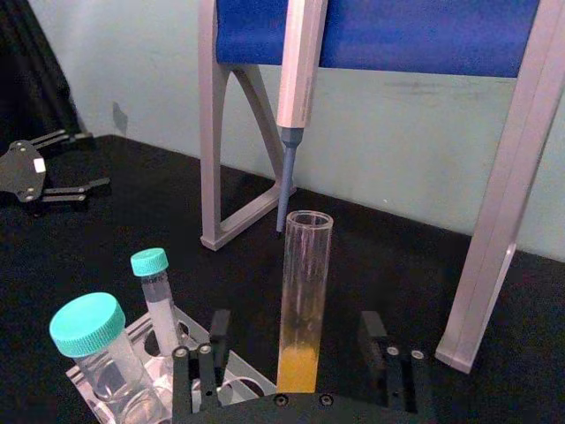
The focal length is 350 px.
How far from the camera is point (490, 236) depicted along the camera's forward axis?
0.225m

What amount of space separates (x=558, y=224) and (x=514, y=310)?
0.338 ft

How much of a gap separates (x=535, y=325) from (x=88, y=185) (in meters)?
0.422

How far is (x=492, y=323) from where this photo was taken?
0.295 meters

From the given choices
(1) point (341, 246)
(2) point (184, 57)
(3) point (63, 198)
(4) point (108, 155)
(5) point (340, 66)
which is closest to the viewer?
(5) point (340, 66)

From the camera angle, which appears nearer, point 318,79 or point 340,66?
point 340,66

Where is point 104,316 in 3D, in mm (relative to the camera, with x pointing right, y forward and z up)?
(-92, 181, -55)

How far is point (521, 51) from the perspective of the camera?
19.1 centimetres

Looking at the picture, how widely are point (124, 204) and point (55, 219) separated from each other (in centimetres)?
10.0

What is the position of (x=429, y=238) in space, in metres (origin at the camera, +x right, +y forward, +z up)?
(0.171, 0.398, -0.030)

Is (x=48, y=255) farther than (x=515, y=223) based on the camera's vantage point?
Yes

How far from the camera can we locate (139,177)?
2.008 ft

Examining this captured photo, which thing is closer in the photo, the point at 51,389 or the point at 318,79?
the point at 51,389

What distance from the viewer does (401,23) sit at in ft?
0.743

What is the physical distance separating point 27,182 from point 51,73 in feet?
2.207

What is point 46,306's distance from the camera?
36.6 centimetres

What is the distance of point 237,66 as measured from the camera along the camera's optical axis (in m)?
0.365

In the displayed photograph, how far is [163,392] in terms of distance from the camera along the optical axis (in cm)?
21.2

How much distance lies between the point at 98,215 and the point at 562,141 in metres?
0.566

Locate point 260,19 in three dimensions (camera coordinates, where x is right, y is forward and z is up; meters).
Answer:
(-0.017, 0.296, 0.165)

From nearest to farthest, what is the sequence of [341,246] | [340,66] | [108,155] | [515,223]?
[515,223], [340,66], [341,246], [108,155]

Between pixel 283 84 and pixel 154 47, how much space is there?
43.5cm

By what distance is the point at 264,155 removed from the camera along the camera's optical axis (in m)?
0.553
